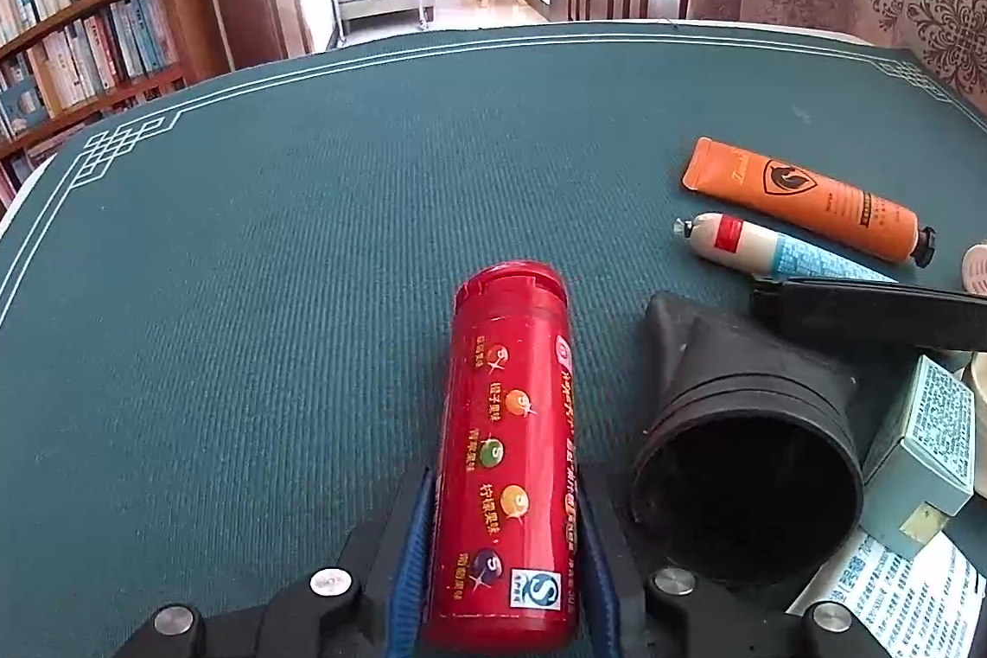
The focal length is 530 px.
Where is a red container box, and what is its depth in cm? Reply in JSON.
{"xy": [502, 593], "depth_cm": 8.9}
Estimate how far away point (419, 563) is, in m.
0.094
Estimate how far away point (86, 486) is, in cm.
12.7
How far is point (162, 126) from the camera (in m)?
0.269
